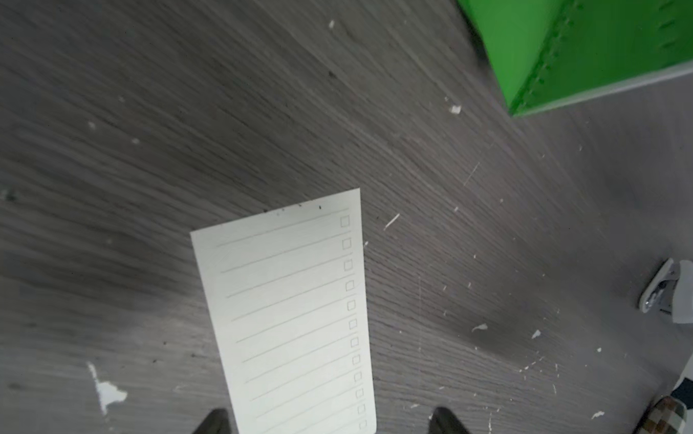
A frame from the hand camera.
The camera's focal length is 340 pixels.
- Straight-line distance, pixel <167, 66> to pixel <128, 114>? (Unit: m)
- 0.017 metres.
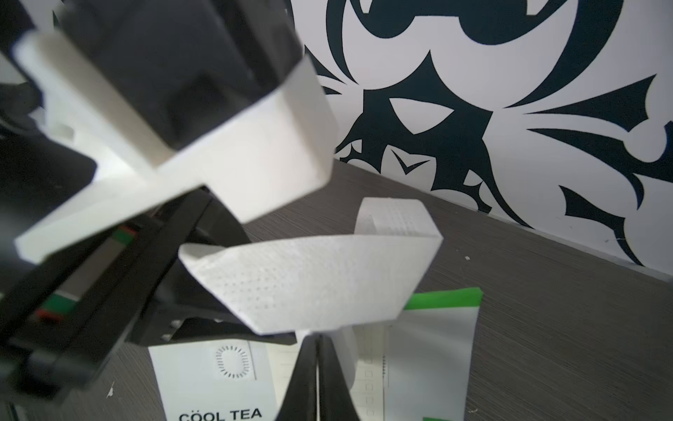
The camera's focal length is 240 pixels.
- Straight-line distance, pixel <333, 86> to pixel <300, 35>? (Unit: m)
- 0.110 metres.
